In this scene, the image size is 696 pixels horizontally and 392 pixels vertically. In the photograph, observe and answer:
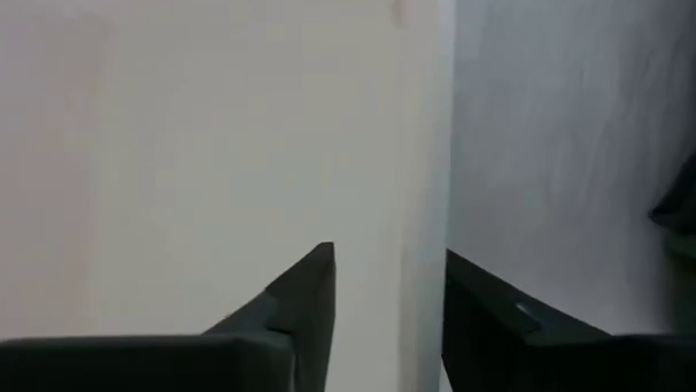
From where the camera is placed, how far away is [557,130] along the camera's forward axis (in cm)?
24.4

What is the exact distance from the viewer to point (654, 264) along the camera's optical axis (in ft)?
0.72

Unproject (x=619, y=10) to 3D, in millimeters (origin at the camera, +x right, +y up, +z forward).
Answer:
(174, 118, 238)

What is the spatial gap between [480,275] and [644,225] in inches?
8.13

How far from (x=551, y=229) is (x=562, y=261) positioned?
2.1cm

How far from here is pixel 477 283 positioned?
3.05 inches

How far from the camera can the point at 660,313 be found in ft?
0.71

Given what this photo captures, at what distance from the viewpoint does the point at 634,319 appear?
220 millimetres

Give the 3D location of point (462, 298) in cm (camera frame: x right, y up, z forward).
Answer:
(2.3, -2.1, 7.6)

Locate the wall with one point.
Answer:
[425,159]

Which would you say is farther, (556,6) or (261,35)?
(556,6)

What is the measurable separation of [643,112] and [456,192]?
0.400 feet

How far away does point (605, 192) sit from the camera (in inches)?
9.13

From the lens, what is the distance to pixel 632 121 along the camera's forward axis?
0.23m

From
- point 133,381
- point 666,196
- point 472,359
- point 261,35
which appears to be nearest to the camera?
point 133,381

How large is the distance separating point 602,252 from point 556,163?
0.06 meters

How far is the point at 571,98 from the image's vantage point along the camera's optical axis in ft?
0.80

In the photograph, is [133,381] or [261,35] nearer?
[133,381]
